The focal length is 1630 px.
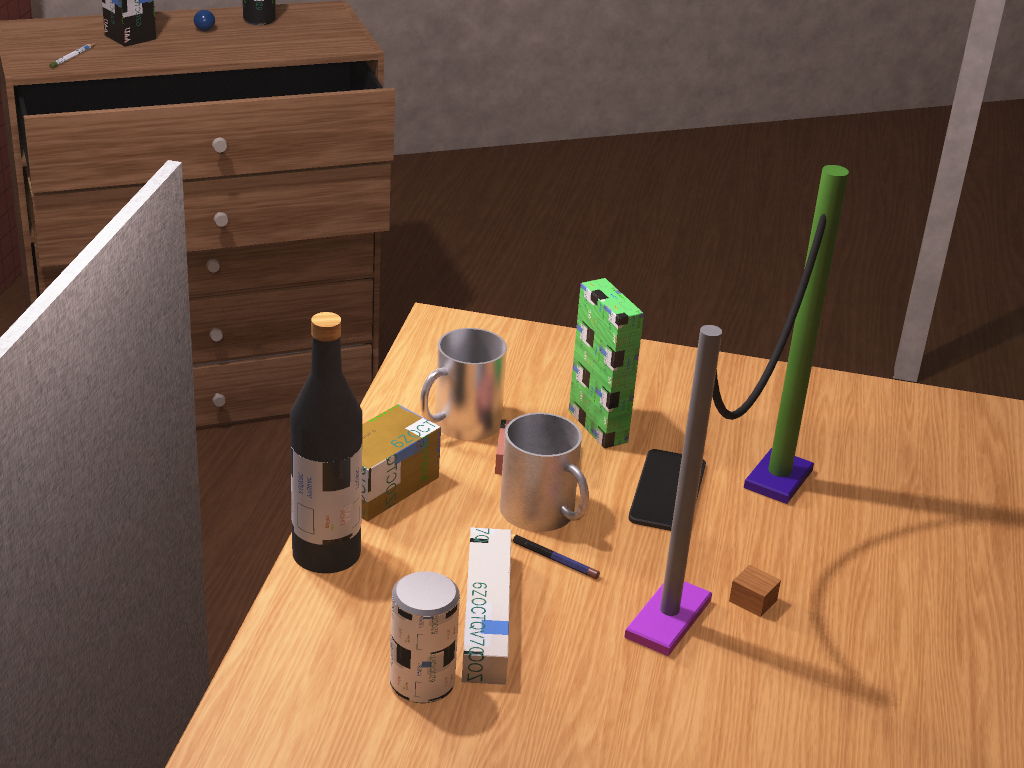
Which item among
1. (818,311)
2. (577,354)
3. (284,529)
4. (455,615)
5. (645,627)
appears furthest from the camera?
(284,529)

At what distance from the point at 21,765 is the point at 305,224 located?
1.43m

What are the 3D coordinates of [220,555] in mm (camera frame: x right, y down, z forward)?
(-573, 337, 3194)

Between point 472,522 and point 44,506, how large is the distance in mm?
544

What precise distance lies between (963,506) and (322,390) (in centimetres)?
80.5

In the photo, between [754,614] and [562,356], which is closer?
[754,614]

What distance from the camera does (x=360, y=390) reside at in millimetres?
3627

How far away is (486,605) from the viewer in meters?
1.70

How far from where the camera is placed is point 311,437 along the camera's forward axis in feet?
5.53

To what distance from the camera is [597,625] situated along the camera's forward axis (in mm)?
1737

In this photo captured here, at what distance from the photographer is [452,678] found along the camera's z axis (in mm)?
1626

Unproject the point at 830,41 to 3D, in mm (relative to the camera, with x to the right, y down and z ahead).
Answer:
(995, -1070, 5079)

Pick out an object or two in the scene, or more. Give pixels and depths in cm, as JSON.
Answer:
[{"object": "can", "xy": [424, 636], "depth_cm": 156.9}, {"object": "phone", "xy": [658, 490], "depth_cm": 193.5}]

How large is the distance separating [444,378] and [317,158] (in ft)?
4.16

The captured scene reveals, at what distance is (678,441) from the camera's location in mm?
2038

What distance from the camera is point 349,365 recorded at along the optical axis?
358.1 centimetres

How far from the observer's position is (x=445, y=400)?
1.99 m

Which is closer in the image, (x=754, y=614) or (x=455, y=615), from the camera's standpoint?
(x=455, y=615)
